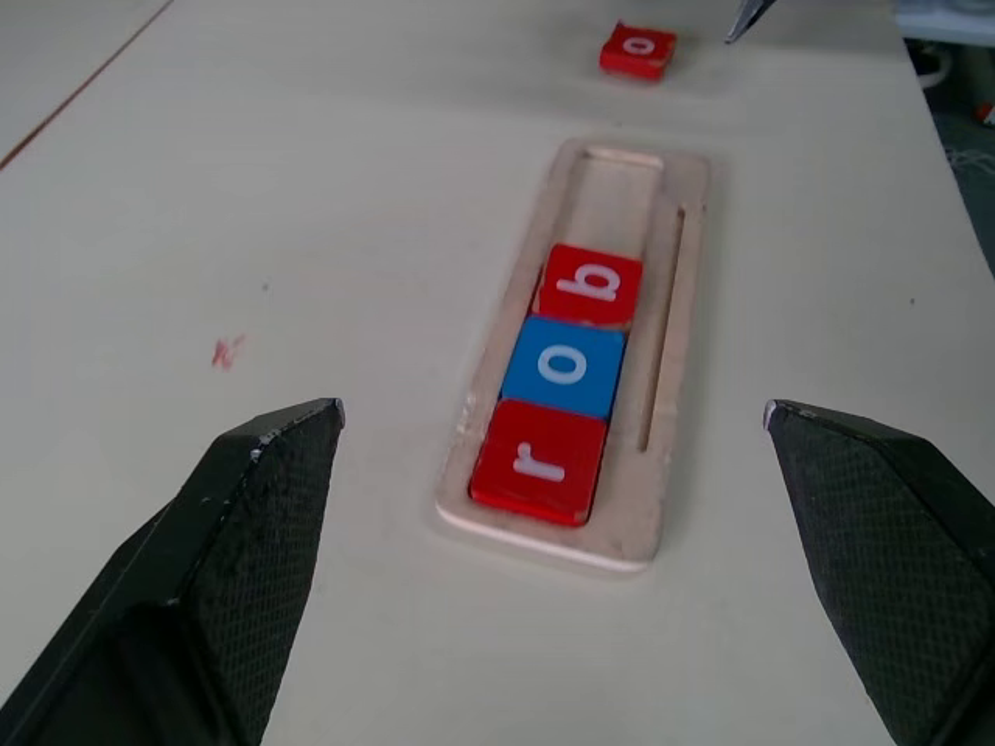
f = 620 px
### Can you estimate how wide the wooden tray actually is in inches?
A grasp on the wooden tray requires a jaw opening of about 2 inches.

### Let me know the depth of the wooden tray. [inches]
Looking through the camera, the wooden tray is about 9 inches away.

